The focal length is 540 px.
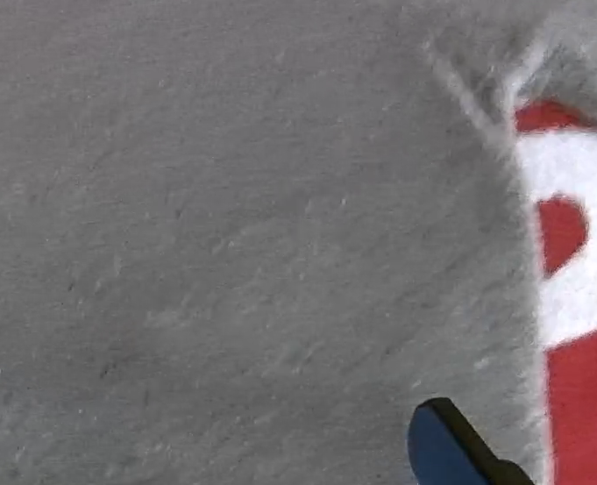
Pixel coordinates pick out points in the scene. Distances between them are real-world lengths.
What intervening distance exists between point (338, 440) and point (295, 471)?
15mm

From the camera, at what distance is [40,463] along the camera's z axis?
0.468 feet

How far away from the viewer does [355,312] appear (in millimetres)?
151

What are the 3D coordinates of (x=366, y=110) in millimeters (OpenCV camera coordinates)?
(22, -41, 165)

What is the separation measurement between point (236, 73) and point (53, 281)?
0.089 metres

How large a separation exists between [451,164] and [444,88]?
0.085 ft

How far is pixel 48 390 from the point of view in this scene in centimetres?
14.8

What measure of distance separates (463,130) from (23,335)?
15.1 centimetres

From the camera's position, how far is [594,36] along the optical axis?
169 millimetres

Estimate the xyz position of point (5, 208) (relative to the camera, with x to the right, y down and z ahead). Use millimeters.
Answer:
(-98, -12, 163)

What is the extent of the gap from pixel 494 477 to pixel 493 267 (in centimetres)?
8.0

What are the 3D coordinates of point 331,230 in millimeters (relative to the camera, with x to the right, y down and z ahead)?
(10, -3, 156)

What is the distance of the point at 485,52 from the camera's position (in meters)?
0.168

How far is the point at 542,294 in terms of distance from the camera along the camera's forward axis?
15.5 centimetres

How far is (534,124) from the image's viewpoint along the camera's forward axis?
165mm

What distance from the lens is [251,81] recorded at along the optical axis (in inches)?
6.70

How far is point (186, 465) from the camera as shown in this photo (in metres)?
0.144

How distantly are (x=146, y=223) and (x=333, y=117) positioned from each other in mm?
66
